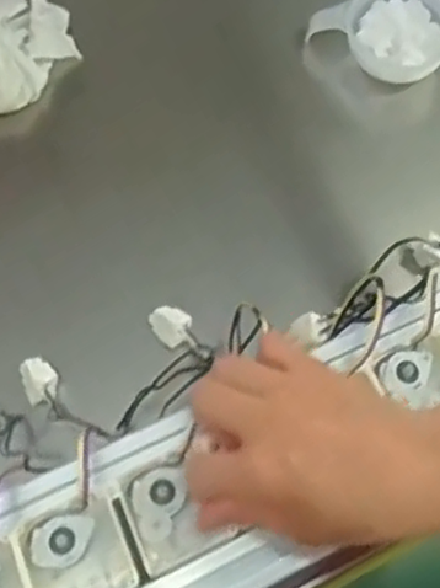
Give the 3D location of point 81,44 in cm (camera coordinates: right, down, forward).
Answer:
(-25.6, -45.9, 147.8)

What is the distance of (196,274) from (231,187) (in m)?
0.191

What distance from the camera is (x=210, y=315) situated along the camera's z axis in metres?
1.637

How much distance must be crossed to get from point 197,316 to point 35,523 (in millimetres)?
1192

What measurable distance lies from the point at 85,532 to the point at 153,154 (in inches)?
45.52

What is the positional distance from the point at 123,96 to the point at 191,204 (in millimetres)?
240

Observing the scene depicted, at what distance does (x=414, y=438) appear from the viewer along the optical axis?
37.5 centimetres

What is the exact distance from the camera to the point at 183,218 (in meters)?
1.567

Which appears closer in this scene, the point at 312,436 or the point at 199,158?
the point at 312,436

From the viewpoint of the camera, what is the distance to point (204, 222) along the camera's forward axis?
5.114ft

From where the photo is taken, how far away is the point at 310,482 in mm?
374

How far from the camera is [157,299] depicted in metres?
1.610

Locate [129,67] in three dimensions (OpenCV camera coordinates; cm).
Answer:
(-16.7, -41.8, 147.6)

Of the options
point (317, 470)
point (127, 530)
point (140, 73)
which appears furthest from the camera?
point (140, 73)

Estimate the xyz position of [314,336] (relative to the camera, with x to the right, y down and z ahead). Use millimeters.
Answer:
(69, 31, 599)

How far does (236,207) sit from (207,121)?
0.173 m

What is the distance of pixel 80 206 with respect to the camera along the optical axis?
158.8 cm

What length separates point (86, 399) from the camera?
4.994 ft

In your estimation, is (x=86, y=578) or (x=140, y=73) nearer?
(x=86, y=578)

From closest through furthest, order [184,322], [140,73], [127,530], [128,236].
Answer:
[127,530]
[184,322]
[140,73]
[128,236]

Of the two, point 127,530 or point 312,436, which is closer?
point 312,436

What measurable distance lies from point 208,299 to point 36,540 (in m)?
1.184

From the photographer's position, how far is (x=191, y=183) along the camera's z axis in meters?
1.540
